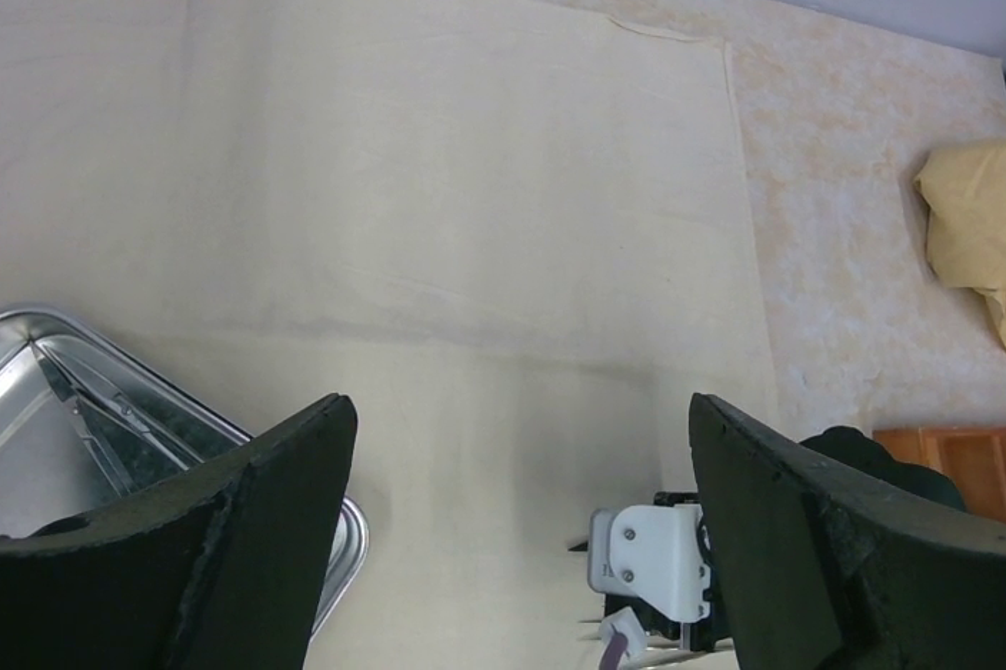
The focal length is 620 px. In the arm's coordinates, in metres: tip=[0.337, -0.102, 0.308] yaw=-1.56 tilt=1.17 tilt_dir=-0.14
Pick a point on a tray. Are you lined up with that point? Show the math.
Tray: at (49, 426)
Where the gripper would land if it went straight down: (376, 465)
Offset right in the picture ~ -0.189 m
Offset up in the picture ~ 0.016 m
Picture right, in the arm's axes = (cos(yaw), sin(yaw)) = (cos(-1.56), sin(-1.56)) = (0.011, -1.000)
Picture up, in the arm's axes = (-sin(yaw), cos(yaw)) = (1.000, 0.011)
Move = offset right * picture right + offset up * picture up = -0.189 * (0.011, -1.000) + 0.016 * (1.000, 0.011) = (0.014, 0.189) m
Target = tip + move = (0.337, -0.102) + (0.014, 0.189) = (0.351, 0.087) m
Length of the move = sqrt(0.014**2 + 0.189**2) = 0.190 m
Lined up (within 0.02 m)? 0.190 >= 0.02, so no
